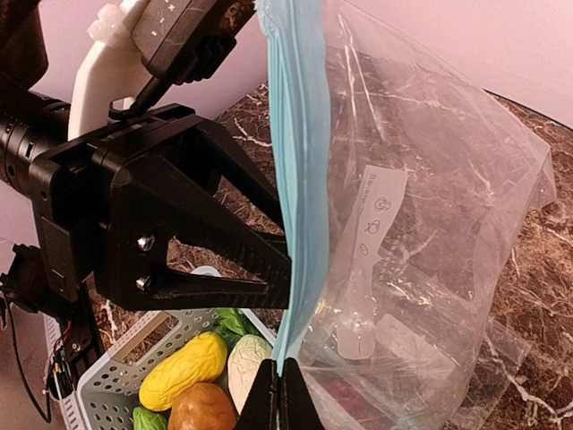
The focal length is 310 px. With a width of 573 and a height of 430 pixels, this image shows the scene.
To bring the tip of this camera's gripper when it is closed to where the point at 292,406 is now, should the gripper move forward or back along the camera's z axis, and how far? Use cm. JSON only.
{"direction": "back", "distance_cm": 2.8}

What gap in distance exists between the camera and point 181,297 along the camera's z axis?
0.114 meters

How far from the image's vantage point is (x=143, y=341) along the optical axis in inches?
10.78

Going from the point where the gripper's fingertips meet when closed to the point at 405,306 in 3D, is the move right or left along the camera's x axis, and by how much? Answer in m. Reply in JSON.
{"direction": "right", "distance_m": 0.112}

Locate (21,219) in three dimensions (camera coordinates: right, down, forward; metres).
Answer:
(-0.541, 0.009, 0.491)

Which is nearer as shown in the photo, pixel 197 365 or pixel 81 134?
pixel 81 134

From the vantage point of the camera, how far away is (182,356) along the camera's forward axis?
0.871ft

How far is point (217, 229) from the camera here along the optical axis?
0.325 ft

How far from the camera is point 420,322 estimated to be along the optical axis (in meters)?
0.240

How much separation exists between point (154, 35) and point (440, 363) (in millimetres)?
292

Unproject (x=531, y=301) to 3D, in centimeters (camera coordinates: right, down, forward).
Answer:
(25.0, 8.5, 22.3)

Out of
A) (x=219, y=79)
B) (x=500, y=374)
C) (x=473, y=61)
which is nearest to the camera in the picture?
(x=500, y=374)

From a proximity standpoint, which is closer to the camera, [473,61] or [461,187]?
[461,187]

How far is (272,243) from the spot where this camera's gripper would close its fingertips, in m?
0.050

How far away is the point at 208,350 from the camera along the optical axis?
0.266 metres

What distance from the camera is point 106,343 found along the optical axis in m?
0.362

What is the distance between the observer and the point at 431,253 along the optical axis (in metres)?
0.277

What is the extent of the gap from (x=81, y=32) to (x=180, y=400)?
585 millimetres

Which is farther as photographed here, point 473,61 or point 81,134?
point 473,61

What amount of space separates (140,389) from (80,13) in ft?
1.927

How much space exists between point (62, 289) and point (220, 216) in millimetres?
75

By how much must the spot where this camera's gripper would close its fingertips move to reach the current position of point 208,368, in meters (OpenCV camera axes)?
(-0.067, 0.094, 0.171)

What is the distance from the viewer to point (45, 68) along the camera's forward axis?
0.358ft

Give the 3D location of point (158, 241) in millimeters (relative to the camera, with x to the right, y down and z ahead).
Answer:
(-45, 9, 108)

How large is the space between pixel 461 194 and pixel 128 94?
1.104ft

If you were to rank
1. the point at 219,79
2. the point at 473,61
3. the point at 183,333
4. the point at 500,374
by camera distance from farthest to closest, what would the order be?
1. the point at 219,79
2. the point at 473,61
3. the point at 183,333
4. the point at 500,374

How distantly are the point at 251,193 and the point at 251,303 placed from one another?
0.050 metres
